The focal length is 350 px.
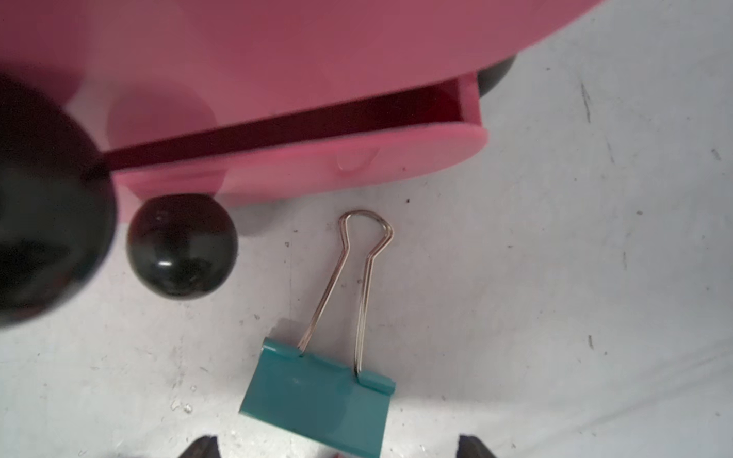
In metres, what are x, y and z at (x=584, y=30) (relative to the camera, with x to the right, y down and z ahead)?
(0.081, -0.069, 0.144)

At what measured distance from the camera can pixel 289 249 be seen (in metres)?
0.13

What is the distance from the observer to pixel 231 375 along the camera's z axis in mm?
126

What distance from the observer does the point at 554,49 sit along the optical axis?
0.14m

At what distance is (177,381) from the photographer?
0.12m

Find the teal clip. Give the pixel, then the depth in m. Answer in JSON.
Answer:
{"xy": [319, 404], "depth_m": 0.116}

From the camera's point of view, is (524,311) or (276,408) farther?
(524,311)

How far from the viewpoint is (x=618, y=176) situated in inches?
5.51

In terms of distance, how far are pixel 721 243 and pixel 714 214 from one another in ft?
0.03

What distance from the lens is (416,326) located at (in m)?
0.13

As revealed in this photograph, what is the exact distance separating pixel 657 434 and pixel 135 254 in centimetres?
18.7

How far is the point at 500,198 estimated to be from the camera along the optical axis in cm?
13.7

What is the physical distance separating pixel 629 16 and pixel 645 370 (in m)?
0.12

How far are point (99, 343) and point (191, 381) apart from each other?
39 mm

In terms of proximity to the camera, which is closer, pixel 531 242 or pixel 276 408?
pixel 276 408

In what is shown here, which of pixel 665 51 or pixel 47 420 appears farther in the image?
pixel 665 51

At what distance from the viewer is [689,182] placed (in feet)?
0.46

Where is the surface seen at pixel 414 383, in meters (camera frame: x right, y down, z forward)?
(0.018, 0.055, 0.131)
